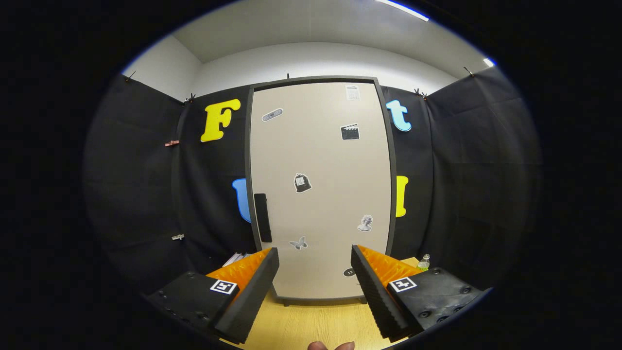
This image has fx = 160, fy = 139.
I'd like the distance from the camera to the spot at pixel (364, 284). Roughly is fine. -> roughly 9cm
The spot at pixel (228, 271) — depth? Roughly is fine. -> roughly 8cm
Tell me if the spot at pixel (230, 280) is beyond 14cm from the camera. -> no
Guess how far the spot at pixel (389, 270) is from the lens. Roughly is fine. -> roughly 9cm
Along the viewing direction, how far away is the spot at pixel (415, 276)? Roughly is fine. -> roughly 6cm
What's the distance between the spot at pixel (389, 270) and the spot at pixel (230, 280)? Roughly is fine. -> roughly 11cm
